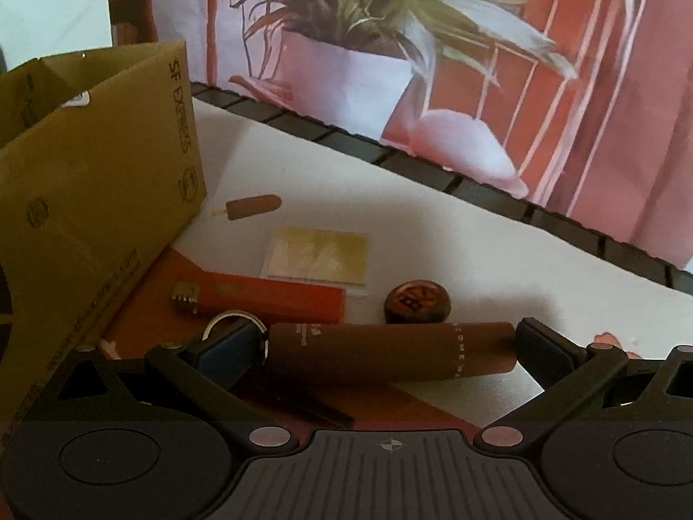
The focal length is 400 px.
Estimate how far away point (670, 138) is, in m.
0.209
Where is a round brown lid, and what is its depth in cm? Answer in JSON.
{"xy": [419, 301], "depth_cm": 17.6}
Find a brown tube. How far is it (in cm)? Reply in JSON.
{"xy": [390, 354], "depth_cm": 14.1}
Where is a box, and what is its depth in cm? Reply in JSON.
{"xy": [88, 186], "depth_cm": 12.5}
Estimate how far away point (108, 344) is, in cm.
14.5
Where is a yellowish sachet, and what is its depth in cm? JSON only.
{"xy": [315, 263], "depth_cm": 20.4}
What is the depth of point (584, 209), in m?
0.272
